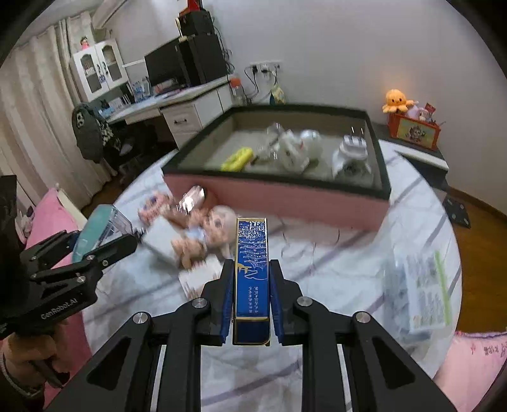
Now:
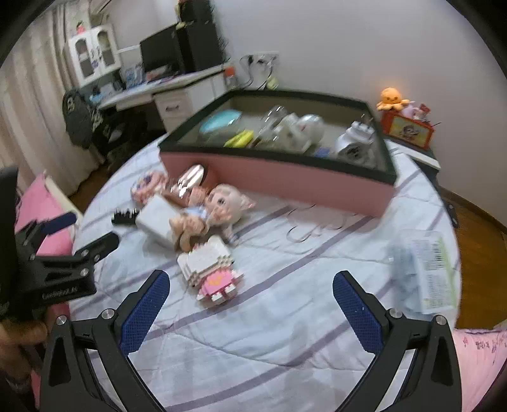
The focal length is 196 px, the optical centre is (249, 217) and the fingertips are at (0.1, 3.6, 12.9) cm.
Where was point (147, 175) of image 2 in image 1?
[152, 195]
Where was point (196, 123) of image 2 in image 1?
[197, 143]
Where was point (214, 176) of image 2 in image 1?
[214, 196]
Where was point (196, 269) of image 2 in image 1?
[193, 286]
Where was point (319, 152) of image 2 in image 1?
[317, 169]
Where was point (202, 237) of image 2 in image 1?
[201, 257]
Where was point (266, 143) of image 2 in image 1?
[264, 162]
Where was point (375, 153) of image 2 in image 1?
[372, 167]
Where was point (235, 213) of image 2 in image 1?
[231, 234]
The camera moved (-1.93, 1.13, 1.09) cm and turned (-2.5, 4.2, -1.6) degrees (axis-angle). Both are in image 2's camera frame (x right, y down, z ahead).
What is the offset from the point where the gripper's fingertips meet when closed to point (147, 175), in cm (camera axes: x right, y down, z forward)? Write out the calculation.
In image 1: (152, 195)
Lens distortion: too large to triangulate
Depth by eye: about 24.4 cm
Right of the camera: about -14.4 cm
Down from the camera: about -5.9 cm
From the fingertips = (right, down, depth) - fingertips = (-14.4, -5.9, 24.4) - (0.1, 3.6, 12.9) = (-14.5, -9.5, 11.5) cm
Between the fingers? no
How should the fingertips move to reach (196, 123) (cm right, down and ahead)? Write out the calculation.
In image 1: (197, 143)
Lens distortion: too large to triangulate
Depth by eye: about 28.6 cm
Right of the camera: about -8.7 cm
Down from the camera: about -15.4 cm
From the fingertips = (right, down, depth) - fingertips = (-8.7, -15.4, 28.6) - (0.1, 3.6, 12.9) = (-8.8, -19.0, 15.7) cm
Between the fingers? no
